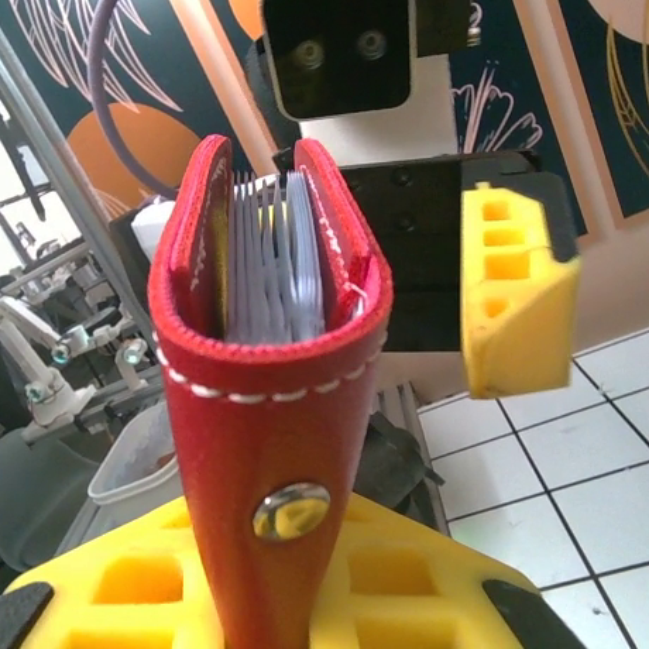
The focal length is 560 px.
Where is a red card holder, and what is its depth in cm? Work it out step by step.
Pixel: (265, 416)
Edges: (167, 392), (373, 392)
Size in pixels = 373 - 167 = 206 px
True size ≈ 1.7 cm
Depth = focal length * true size / size in pixels = 560 * 1.7 / 206 = 4.6 cm
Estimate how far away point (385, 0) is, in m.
0.151
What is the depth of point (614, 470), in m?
0.509
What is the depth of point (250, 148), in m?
0.711
